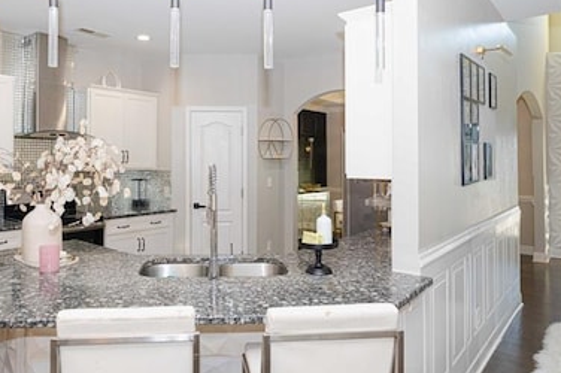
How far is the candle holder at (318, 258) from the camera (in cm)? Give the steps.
Edges: (300, 245), (337, 245)
Actual size ~ 18.1 cm
Size in the image = 337 - 300 = 37 px
Focal length ~ 460 px
Depth = focal length * actual size / size in the image = 460 * 18.1 / 37 = 225.0 cm
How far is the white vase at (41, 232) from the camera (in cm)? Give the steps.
Edges: (42, 204), (38, 267)
Actual size ~ 33.3 cm
Size in the image = sqrt((42 - 38)**2 + (267 - 204)**2) = 63 px
Depth = focal length * actual size / size in the image = 460 * 33.3 / 63 = 243.1 cm
